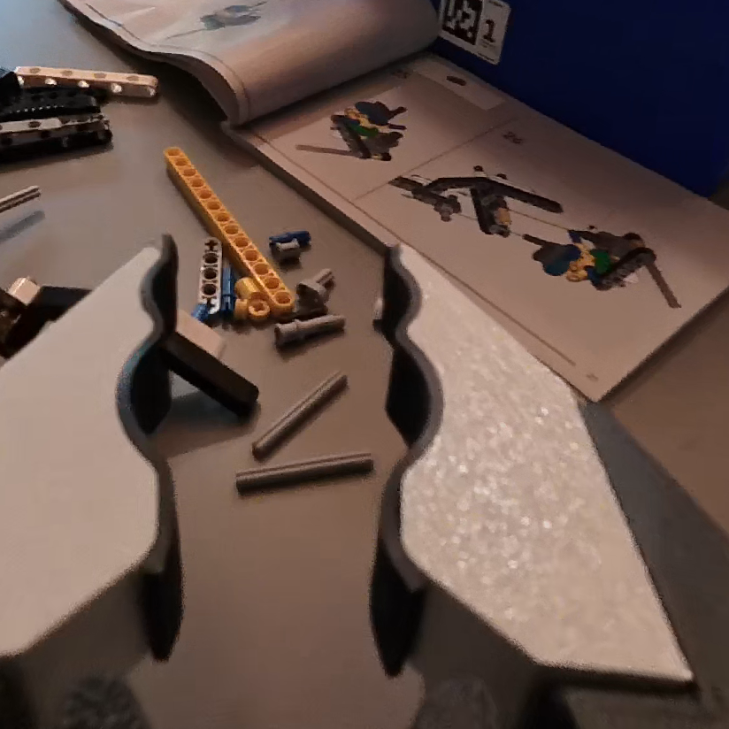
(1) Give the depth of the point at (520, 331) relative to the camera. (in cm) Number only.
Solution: 24.7
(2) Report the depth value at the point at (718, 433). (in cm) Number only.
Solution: 23.3
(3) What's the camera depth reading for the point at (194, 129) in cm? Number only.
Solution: 31.0
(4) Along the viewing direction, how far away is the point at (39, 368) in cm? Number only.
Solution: 9.3
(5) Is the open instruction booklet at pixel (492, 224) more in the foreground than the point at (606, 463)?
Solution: no
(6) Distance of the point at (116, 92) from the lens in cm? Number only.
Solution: 31.9
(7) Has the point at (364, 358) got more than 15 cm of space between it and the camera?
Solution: yes
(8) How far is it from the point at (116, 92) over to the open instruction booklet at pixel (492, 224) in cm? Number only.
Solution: 18.7
